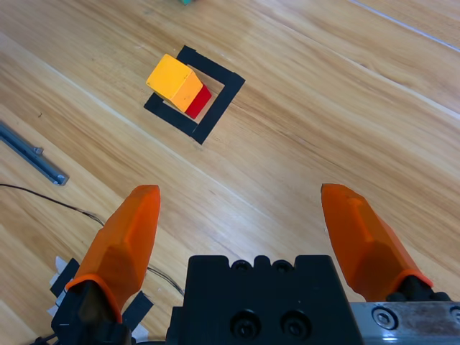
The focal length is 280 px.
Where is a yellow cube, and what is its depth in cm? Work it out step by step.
Pixel: (171, 80)
Edges: (155, 67), (195, 97)
Apparent size = sqrt((195 - 155)^2 + (97 - 67)^2) = 50 px
Physical size ≈ 5.3 cm
Distance from the camera = focal length * physical size / apparent size = 280 * 5.3 / 50 = 29.7 cm
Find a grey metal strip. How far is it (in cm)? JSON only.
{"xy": [32, 154], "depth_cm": 39.8}
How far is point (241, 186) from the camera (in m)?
0.354
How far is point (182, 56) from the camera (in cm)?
38.6
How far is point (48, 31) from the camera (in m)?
0.431
